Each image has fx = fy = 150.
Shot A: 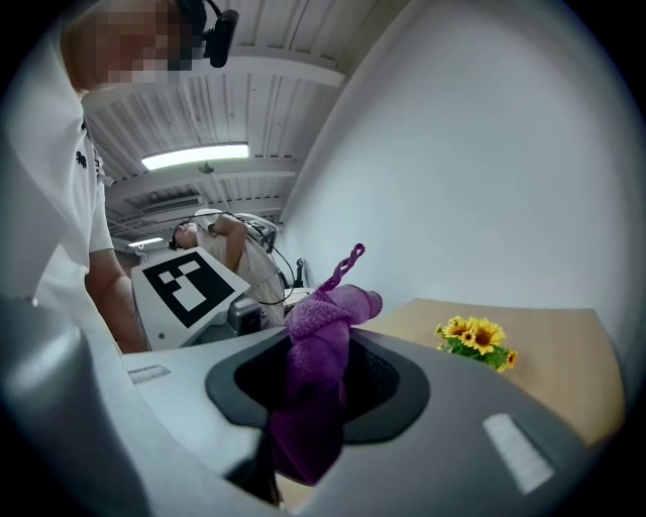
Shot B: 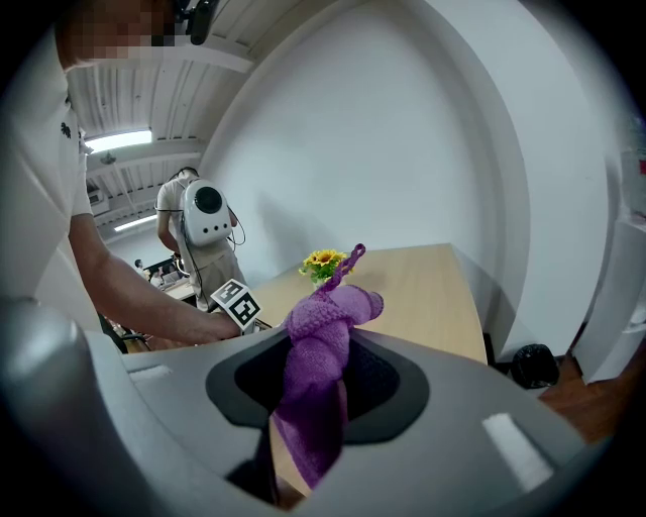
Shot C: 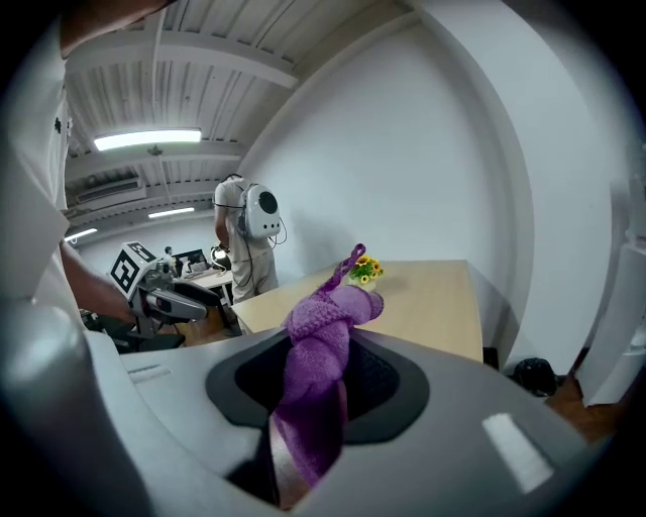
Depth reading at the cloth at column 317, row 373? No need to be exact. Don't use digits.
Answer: Seven centimetres.
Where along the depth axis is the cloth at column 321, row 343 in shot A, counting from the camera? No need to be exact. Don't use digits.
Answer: Eight centimetres.
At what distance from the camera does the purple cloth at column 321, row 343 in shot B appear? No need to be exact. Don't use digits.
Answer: Eight centimetres.
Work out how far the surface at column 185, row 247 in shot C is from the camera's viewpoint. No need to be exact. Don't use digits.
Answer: Three hundred fifty-four centimetres.
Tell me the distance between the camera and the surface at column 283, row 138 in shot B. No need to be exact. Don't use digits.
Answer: One hundred centimetres.
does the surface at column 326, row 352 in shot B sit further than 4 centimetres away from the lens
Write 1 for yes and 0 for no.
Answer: 1
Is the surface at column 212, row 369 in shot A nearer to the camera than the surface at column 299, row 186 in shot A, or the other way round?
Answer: The surface at column 212, row 369 in shot A.
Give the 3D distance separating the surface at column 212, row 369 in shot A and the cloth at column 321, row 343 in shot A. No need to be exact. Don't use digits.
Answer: Five centimetres.
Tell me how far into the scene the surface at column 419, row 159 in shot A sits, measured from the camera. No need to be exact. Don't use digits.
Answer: Seventy centimetres.
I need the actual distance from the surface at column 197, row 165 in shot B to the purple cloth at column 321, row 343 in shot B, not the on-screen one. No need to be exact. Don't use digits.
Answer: Three hundred thirty-five centimetres.
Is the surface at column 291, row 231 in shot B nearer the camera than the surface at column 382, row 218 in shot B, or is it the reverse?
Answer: The surface at column 382, row 218 in shot B.
